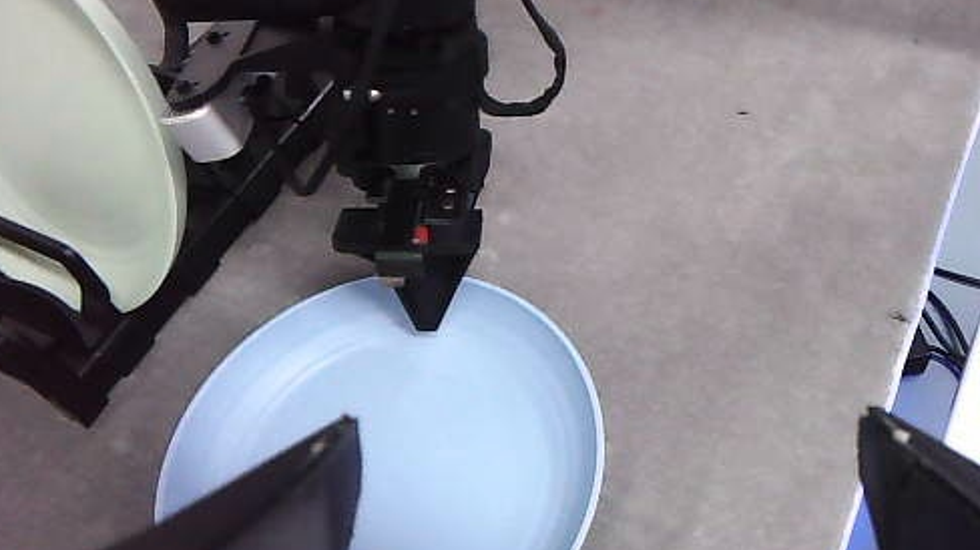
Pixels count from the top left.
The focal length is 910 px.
Tell me whether the jaws would still fall short of the pale green plate at (45, 107) once pushed 100 millimeters along their axis. Return a boolean. Answer: True
left or right for the pale green plate at (45, 107)
Reply in plain English. Answer: I'm going with left.
